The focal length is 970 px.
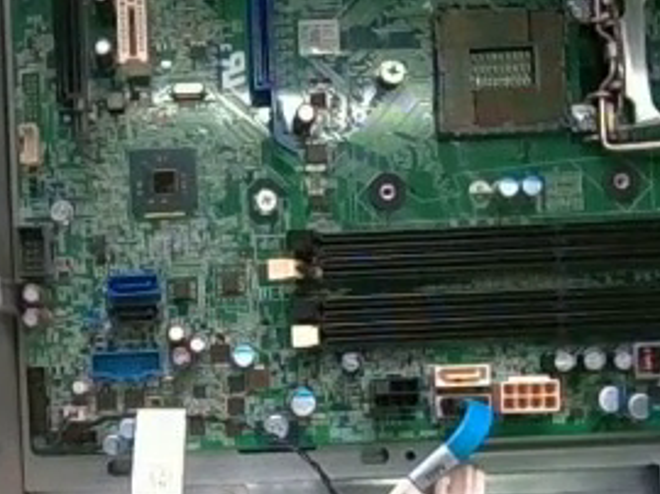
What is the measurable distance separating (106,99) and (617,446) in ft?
0.674

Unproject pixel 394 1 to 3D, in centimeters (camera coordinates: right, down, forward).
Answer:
(2.0, -7.9, 33.2)

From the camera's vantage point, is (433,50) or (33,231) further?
(433,50)

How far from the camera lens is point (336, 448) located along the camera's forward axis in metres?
0.318

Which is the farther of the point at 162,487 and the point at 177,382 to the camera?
the point at 177,382

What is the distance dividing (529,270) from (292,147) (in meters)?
0.086

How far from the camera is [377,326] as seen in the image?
31.2 cm

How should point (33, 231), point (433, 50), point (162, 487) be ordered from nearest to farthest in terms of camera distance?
point (162, 487) → point (33, 231) → point (433, 50)

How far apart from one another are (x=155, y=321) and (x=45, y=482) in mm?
66

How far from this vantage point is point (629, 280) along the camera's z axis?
32.2 cm

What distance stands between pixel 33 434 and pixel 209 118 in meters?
0.119

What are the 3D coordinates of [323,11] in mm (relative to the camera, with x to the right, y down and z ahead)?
(-3, -76, 330)

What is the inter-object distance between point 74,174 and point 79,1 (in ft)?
0.182

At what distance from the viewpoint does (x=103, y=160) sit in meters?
0.318

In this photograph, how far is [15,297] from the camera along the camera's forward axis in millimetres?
305

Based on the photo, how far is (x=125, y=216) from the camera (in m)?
0.317

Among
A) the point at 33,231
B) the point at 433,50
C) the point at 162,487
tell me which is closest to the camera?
the point at 162,487

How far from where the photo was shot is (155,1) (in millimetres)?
326

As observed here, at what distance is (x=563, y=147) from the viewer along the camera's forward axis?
0.330 metres

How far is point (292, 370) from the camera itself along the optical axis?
0.313m

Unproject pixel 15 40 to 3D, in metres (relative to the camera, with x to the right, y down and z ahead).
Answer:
(-0.104, -0.068, 0.322)

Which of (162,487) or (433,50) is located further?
(433,50)

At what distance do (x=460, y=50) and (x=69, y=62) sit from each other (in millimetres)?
127
